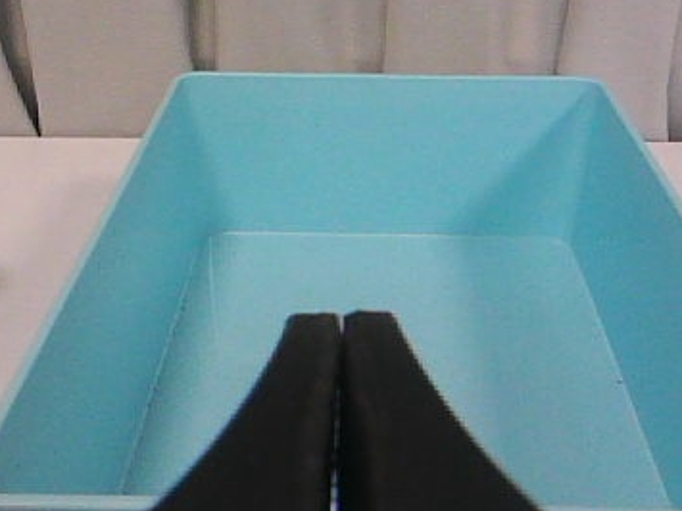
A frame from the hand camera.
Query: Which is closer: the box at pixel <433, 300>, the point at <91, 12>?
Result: box at pixel <433, 300>
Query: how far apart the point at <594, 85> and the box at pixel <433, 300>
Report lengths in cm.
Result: 14.7
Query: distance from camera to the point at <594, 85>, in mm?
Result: 512
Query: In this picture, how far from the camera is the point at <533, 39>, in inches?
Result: 25.7
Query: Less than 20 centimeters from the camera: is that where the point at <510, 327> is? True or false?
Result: false
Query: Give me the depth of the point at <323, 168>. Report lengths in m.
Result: 0.545
